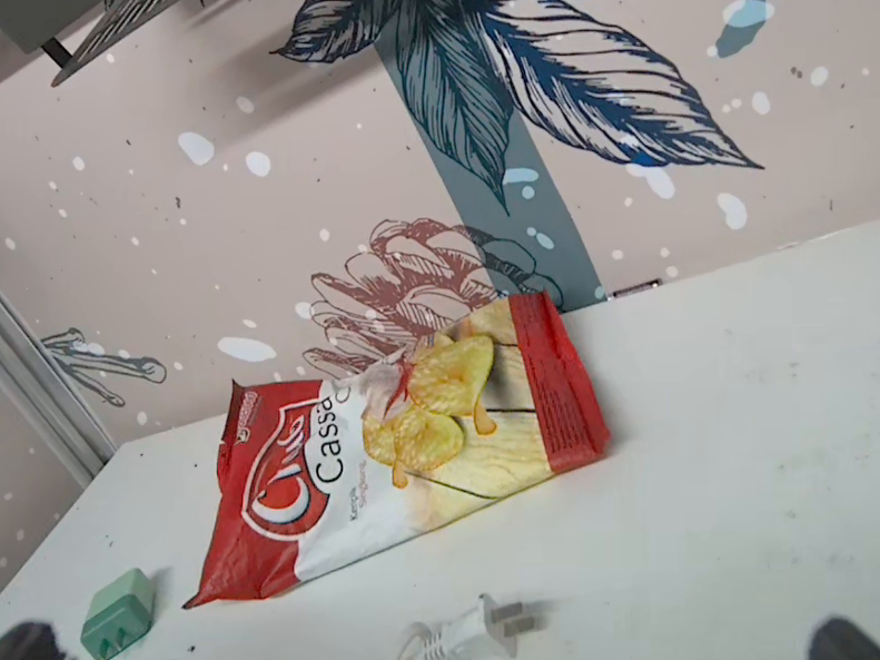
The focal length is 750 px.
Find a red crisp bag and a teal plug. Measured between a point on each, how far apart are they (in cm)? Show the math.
Red crisp bag: at (365, 459), depth ~ 49.3 cm
Teal plug: at (120, 612), depth ~ 52.4 cm
Difference in the image plane ~ 20.6 cm
Depth difference = 52.4 - 49.3 = 3.1 cm
Total distance = sqrt(difference in the image plane**2 + depth difference**2) = sqrt(20.6**2 + 3.1**2) = 20.8 cm
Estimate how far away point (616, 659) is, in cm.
33.5
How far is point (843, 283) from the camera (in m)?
0.460
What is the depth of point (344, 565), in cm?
48.0
